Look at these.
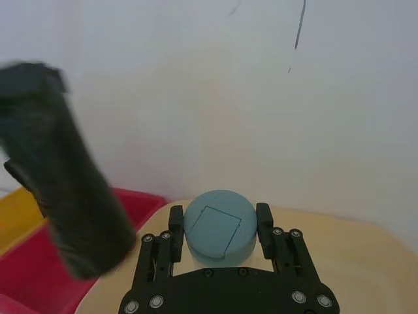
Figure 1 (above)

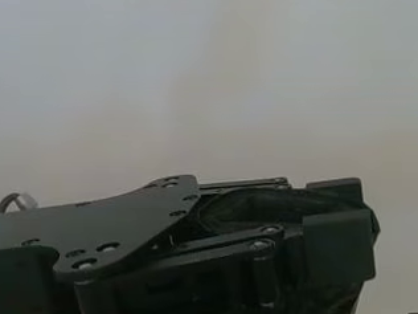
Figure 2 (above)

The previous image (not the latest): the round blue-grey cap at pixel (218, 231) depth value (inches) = 6.1
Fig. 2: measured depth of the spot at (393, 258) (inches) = 13.1
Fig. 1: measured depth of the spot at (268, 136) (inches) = 13.5
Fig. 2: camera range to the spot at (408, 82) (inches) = 11.6
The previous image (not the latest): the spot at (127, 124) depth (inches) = 17.2
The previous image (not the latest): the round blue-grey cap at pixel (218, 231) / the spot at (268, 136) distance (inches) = 8.4
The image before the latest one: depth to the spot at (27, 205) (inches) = 22.7
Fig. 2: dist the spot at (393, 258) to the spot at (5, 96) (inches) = 14.3
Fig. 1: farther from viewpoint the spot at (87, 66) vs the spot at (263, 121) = spot at (87, 66)
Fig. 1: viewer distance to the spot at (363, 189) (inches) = 12.8
